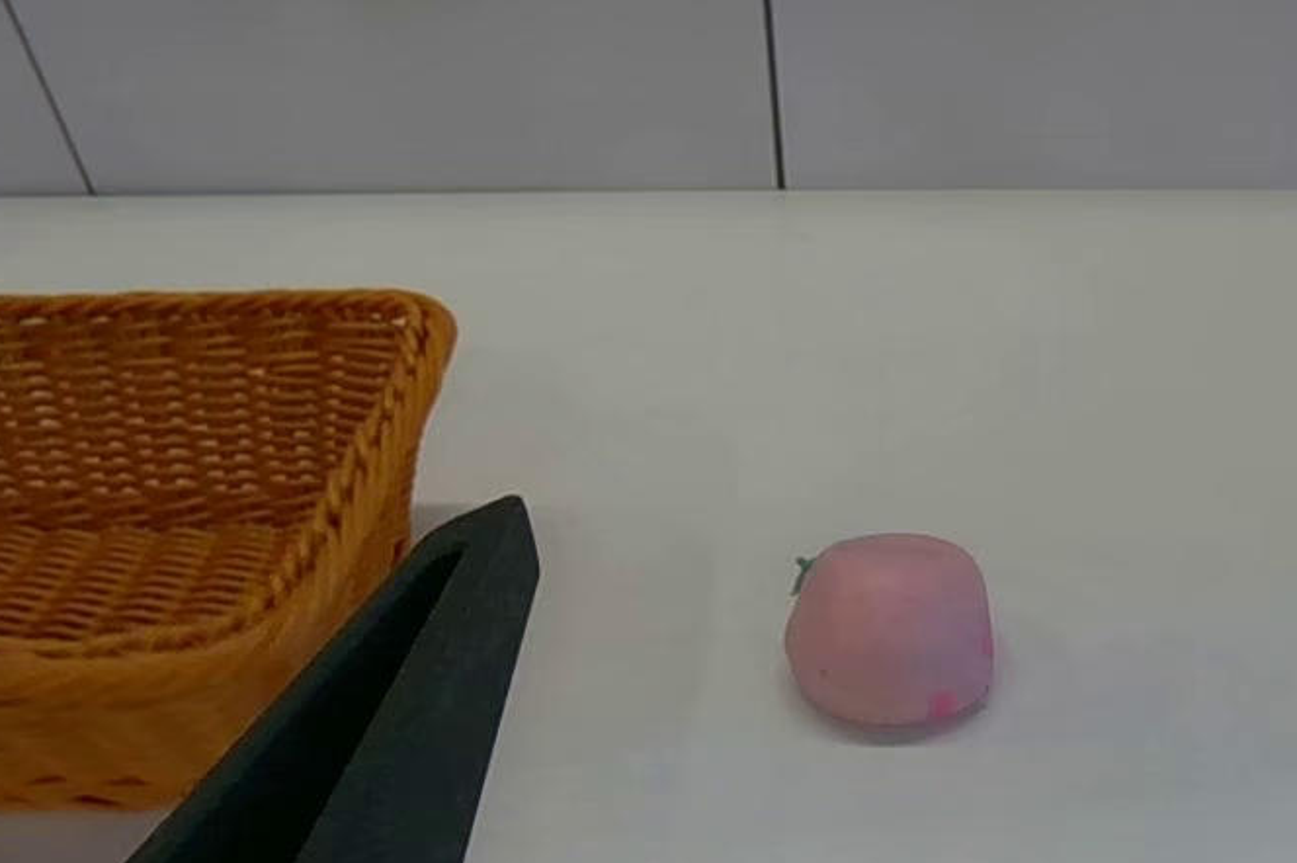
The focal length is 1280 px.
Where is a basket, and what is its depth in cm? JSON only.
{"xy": [14, 537], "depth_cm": 47.9}
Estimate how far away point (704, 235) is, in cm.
65.5
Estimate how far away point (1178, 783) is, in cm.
37.8
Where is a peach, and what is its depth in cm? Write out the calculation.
Pixel: (887, 631)
Opposite edges: (784, 636), (995, 636)
Size in pixels = 995 - 784 = 211 px
True size ~ 6.5 cm
Distance from the camera = focal length * true size / size in pixels = 1280 * 6.5 / 211 = 39.4 cm
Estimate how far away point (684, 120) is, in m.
0.660
